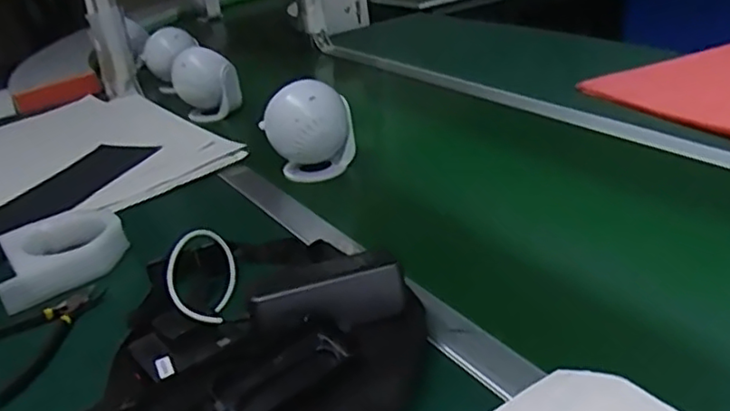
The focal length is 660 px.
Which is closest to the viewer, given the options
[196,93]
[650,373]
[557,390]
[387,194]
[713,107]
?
[557,390]

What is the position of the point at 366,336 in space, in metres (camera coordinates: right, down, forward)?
(0.001, 0.100, 0.503)

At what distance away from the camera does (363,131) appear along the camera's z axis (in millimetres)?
1770

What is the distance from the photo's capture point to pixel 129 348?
0.526 metres

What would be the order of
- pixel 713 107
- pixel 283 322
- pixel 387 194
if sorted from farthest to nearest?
pixel 387 194, pixel 713 107, pixel 283 322

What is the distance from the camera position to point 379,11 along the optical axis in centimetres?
217.2

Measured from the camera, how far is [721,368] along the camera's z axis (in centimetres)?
125.6

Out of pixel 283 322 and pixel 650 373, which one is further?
pixel 650 373

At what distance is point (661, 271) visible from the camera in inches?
52.47

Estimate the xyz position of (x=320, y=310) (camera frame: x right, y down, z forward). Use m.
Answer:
(-0.035, 0.083, 0.516)

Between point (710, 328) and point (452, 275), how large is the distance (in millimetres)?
632

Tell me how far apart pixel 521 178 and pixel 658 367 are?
1.641 feet

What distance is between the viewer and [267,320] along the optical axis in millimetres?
509

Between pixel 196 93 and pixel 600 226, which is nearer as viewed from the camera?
pixel 196 93

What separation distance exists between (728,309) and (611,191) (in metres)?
0.310

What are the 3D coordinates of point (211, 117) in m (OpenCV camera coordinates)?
(-0.272, -0.157, 1.159)

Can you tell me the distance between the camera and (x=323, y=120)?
820 mm

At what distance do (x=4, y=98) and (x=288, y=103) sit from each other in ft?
3.094

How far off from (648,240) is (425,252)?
66.3 centimetres

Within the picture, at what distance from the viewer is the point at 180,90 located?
1221 mm

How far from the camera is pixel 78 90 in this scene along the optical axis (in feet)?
4.596

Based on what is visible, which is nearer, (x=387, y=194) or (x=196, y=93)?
(x=196, y=93)

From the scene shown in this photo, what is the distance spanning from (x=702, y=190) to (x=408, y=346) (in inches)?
38.67
